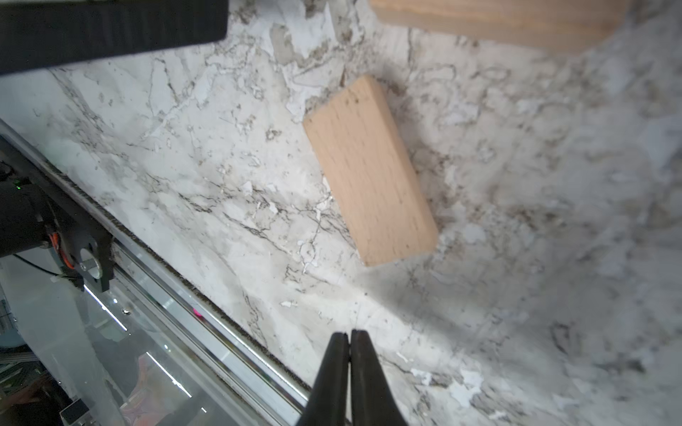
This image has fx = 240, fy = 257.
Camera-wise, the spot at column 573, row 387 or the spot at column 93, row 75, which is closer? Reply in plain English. Going with the spot at column 573, row 387.
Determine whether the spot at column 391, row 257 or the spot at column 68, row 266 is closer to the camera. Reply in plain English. I'd say the spot at column 391, row 257.
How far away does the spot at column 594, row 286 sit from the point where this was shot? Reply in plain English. The camera is 7.7 centimetres from the spot at column 594, row 286.
